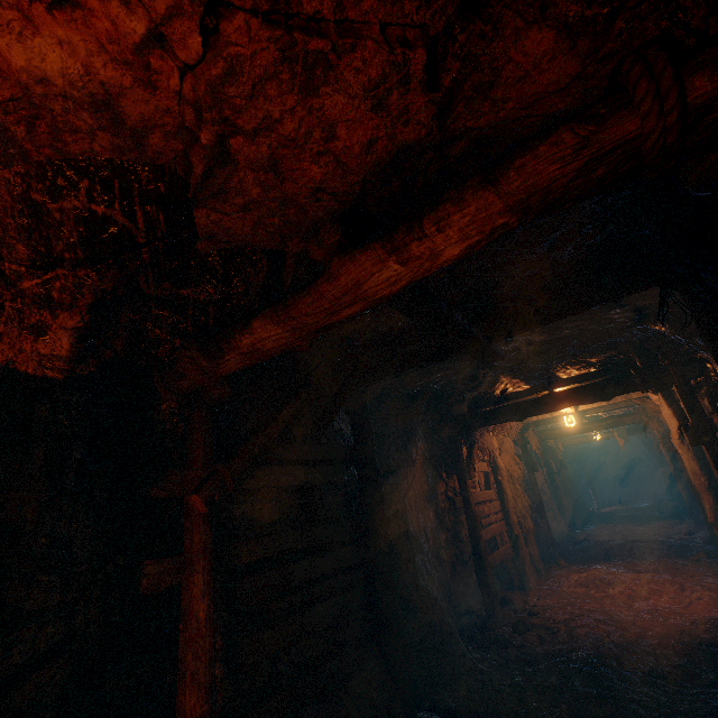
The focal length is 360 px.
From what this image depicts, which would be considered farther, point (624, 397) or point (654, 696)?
point (624, 397)

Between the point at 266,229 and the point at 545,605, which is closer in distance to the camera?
the point at 266,229

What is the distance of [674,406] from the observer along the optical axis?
6.39 m

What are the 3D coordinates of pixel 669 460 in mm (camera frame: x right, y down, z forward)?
(11496, 3763, 13305)

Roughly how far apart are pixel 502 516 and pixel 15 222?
10598 mm

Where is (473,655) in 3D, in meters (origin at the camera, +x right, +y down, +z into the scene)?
(1.85, 4.79, 5.79)

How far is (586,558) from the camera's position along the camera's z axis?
11.3 meters

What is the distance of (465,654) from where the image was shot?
17.9 feet

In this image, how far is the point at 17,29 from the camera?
1.50m

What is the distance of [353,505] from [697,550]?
11.2 meters

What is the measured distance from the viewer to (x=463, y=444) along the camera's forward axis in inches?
361

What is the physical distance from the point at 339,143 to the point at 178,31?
2.82 ft

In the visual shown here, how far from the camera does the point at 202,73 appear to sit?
172 centimetres

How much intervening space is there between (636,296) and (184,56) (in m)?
5.23

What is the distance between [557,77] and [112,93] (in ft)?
6.94

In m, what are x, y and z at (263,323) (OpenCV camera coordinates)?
(-0.66, -0.24, 2.46)

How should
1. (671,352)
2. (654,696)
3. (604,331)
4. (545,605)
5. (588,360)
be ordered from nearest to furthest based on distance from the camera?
(654,696), (604,331), (671,352), (588,360), (545,605)

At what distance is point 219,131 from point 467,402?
7.43 meters

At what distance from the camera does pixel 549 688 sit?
4629 mm

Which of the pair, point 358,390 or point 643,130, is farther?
point 358,390

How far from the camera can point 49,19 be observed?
1.49 metres

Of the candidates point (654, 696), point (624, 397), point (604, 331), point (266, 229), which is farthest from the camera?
point (624, 397)

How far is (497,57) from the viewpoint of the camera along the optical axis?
1.64 meters
